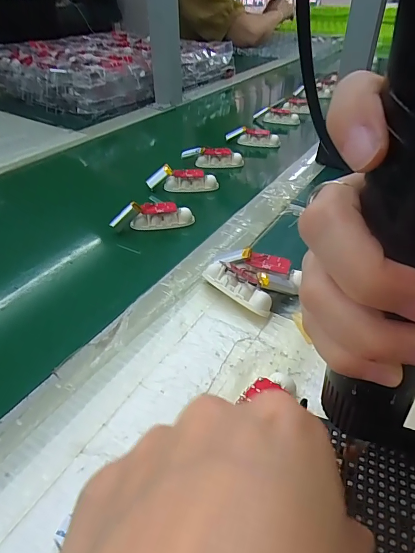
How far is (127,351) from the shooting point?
261mm

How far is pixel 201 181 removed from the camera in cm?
46.9

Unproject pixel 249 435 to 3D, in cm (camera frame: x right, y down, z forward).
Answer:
(0.9, 3.6, 8.7)

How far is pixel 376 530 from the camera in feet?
0.551

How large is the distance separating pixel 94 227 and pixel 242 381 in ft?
2.457

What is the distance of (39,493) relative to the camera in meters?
0.189

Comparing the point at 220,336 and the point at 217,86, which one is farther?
the point at 217,86

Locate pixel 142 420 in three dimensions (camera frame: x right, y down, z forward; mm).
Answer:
(-38, 83, 222)

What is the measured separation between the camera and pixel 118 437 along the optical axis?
0.214m

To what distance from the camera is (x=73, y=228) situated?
2.997 feet

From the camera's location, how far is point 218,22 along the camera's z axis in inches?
55.42

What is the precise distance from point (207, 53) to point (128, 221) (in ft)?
2.345

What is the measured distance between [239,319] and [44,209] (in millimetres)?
718

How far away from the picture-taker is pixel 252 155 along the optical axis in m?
0.614

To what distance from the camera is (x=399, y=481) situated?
0.184 m

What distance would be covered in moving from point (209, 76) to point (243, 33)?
2.124 feet

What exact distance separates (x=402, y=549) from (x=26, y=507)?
172mm

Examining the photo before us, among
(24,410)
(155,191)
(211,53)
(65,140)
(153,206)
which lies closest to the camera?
(24,410)

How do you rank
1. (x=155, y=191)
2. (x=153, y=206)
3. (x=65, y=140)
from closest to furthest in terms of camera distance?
(x=153, y=206), (x=155, y=191), (x=65, y=140)

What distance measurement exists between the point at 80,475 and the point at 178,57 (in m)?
0.844

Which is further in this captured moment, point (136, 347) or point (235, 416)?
point (136, 347)

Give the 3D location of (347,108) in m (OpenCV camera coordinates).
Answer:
(0.039, -0.046, 0.105)
